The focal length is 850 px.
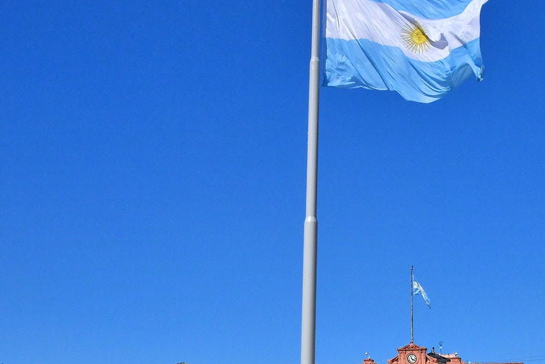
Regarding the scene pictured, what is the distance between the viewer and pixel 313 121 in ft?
66.5

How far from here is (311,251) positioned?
1931 centimetres

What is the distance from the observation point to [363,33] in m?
21.8

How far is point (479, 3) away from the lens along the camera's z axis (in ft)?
70.6

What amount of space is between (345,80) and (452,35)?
9.90 feet

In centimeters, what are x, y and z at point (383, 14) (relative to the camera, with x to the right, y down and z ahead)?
(287, -430, 2199)

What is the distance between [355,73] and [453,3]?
319cm

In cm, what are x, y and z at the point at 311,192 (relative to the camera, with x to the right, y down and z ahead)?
(91, 25, 1974)

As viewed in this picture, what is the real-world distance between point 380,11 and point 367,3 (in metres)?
0.40

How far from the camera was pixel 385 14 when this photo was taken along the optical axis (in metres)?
22.0

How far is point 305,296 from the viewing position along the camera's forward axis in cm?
1897

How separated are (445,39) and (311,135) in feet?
15.2

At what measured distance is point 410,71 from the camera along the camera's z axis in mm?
21724

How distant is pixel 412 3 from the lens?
22.1 metres

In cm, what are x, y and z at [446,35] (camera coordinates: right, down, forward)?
(447, -376, 2175)

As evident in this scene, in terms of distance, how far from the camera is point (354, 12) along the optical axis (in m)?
21.8
